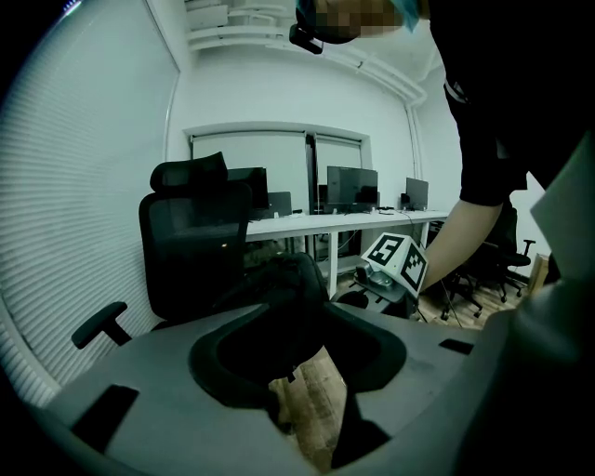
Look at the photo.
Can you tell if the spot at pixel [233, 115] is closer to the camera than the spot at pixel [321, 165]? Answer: Yes.
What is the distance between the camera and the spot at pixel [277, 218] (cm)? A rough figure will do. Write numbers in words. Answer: One hundred thirty-seven centimetres.
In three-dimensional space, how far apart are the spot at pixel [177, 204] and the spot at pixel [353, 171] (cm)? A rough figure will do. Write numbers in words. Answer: One hundred fifty-two centimetres.
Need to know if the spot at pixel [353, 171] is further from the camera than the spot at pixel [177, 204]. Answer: Yes.
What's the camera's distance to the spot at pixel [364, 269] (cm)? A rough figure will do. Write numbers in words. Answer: Twenty-one centimetres.
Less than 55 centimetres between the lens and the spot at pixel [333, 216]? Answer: No.
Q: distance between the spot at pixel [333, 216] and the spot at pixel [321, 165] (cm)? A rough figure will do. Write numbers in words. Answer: Eighty-three centimetres.
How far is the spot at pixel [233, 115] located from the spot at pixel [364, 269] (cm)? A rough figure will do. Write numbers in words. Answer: One hundred eighty-two centimetres.
